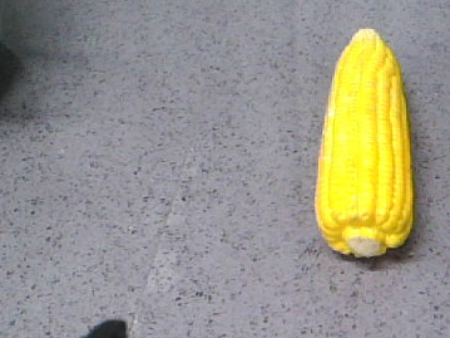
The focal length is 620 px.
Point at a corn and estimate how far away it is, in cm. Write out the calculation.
Pixel: (365, 192)
Endpoints: (322, 142), (409, 142)
Span in the image = 409 - 322 = 87 px
Real span ≈ 4.7 cm
Distance from the camera = focal length × real span / span in the image = 620 × 4.7 / 87 = 33.5 cm
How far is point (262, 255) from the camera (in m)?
0.336
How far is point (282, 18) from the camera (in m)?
0.487
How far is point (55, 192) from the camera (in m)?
0.367
